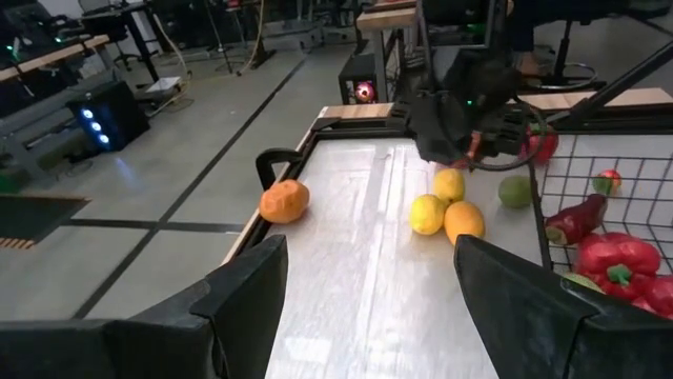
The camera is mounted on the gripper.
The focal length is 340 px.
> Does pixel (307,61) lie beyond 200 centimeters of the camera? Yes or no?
Yes.
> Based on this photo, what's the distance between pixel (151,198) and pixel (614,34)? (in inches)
170.1 inches.
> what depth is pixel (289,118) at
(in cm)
307.9 centimeters.
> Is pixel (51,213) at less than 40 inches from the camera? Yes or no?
No.
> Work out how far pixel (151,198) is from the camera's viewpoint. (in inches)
93.8 inches.
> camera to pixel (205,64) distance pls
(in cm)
499.3 centimeters.
